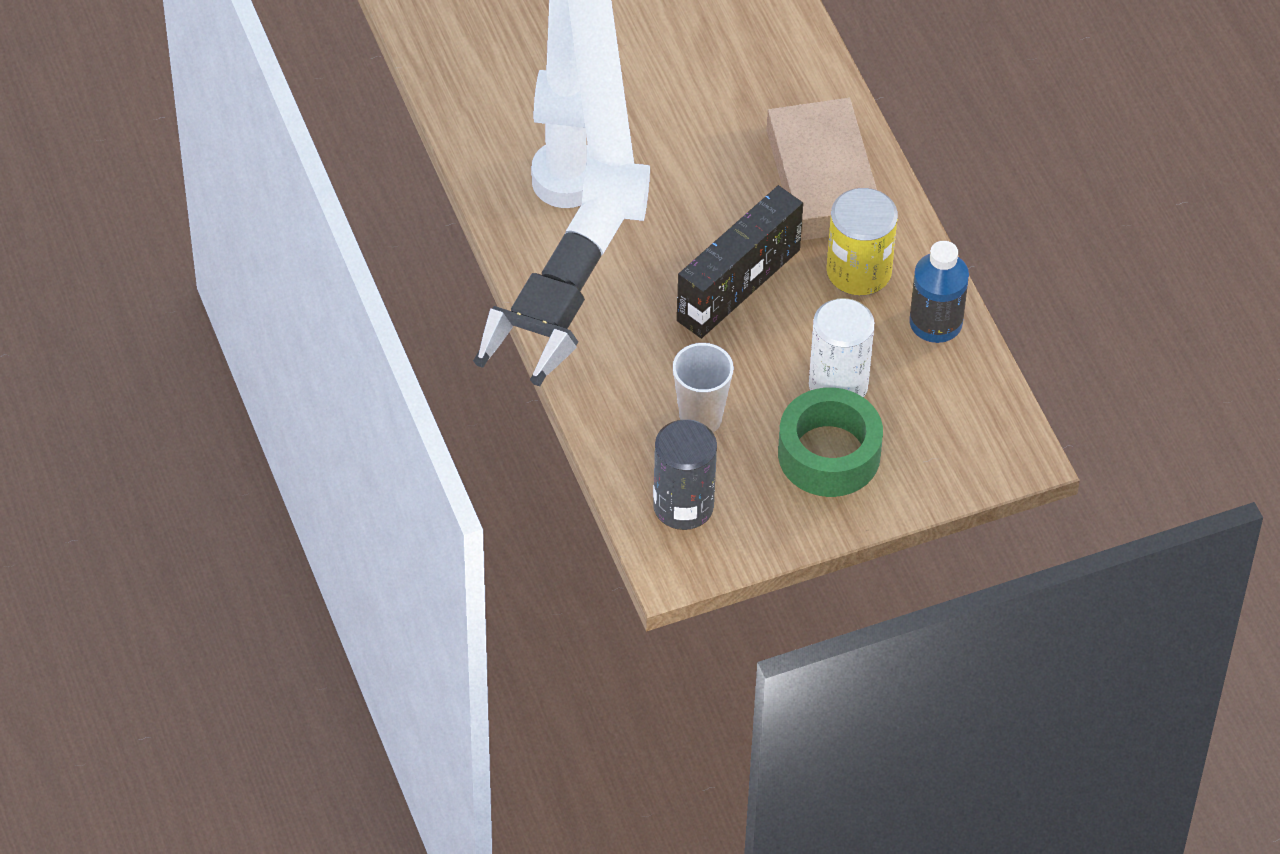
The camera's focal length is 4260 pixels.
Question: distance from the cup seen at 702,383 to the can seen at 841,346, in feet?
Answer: About 0.6 ft

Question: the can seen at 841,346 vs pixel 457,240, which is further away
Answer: Pixel 457,240

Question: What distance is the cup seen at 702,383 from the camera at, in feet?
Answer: About 15.4 ft

